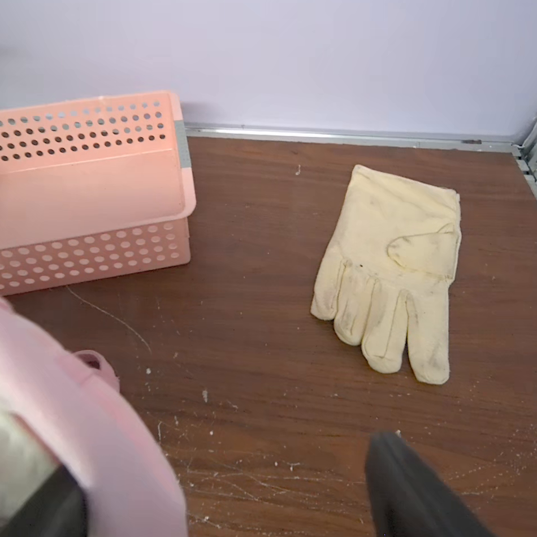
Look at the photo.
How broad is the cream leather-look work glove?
13.6 cm

